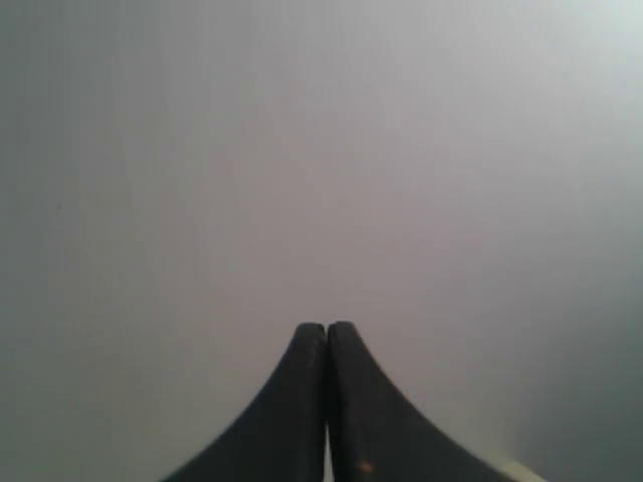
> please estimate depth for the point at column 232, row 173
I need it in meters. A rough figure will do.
0.66
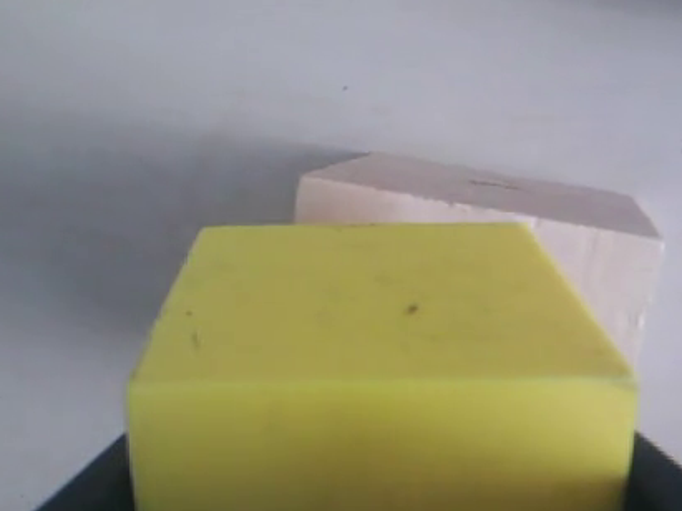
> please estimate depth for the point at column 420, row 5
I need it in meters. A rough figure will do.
0.25
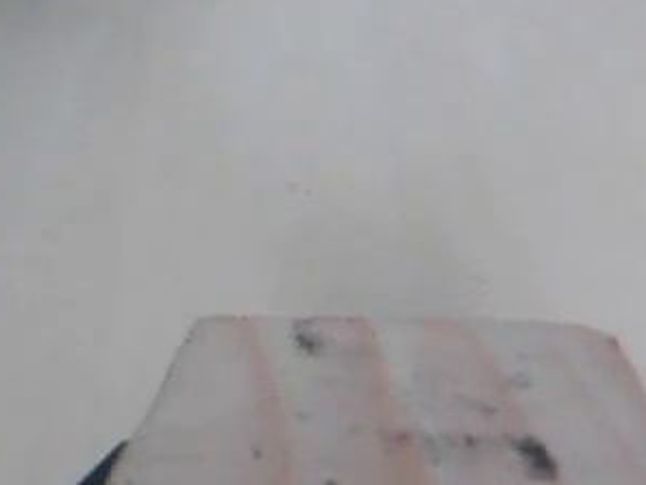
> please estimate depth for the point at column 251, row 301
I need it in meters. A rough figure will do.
0.46
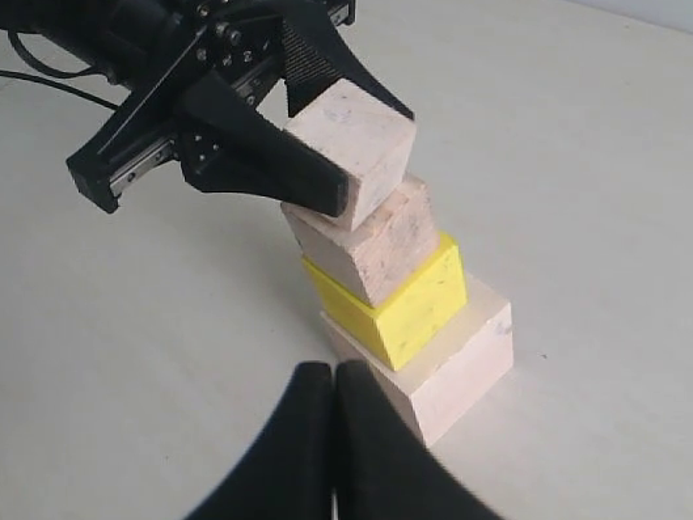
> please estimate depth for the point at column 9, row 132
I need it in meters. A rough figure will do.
0.73
